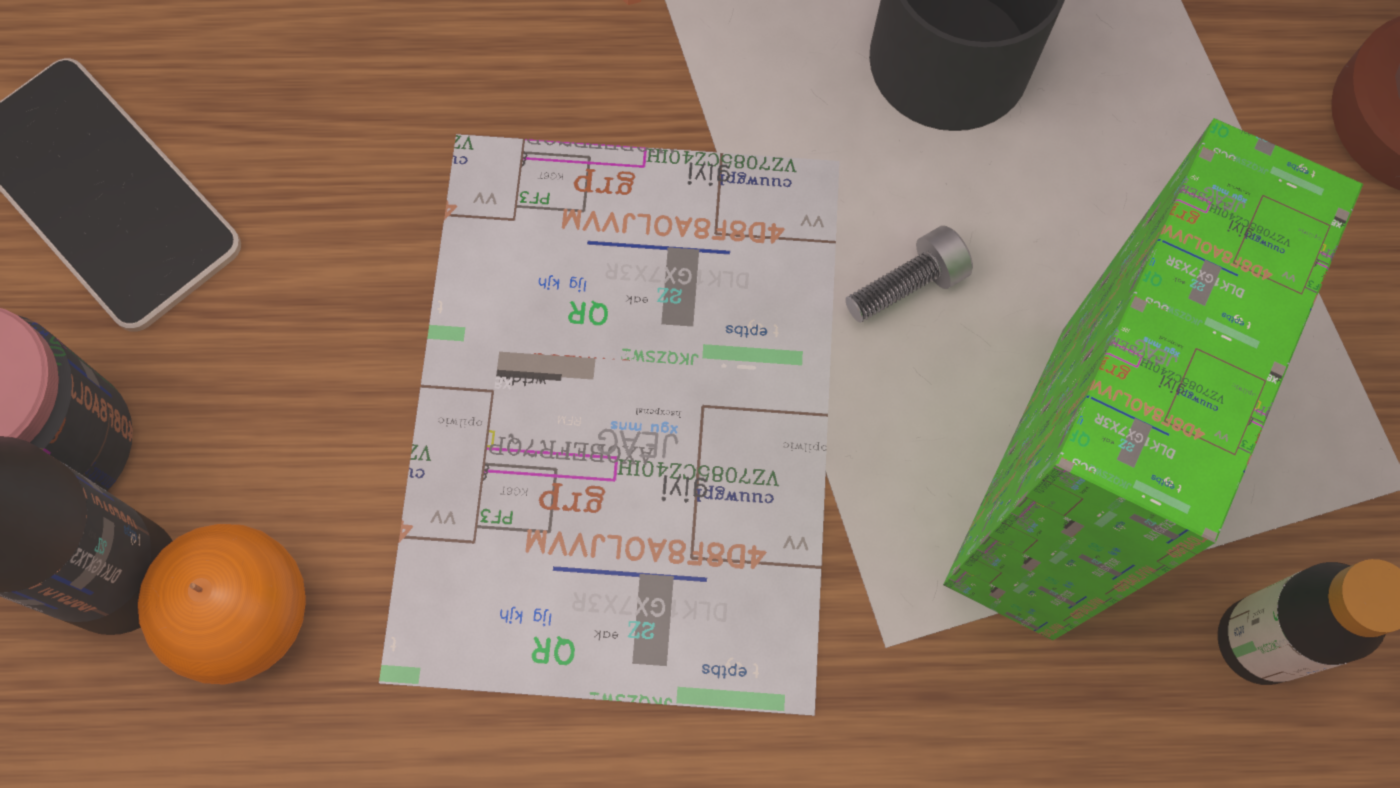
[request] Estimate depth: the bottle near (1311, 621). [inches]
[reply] 23.7 in
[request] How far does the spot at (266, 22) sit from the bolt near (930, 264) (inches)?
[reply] 15.6 in
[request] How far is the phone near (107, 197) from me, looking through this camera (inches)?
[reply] 29.7 in
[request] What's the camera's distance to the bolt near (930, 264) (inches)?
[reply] 28.8 in
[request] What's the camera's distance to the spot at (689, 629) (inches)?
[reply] 27.3 in
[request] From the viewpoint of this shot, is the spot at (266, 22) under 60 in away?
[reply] yes
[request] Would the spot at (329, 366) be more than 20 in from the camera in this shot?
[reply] yes
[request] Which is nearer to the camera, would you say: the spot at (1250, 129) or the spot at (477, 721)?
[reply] the spot at (477, 721)
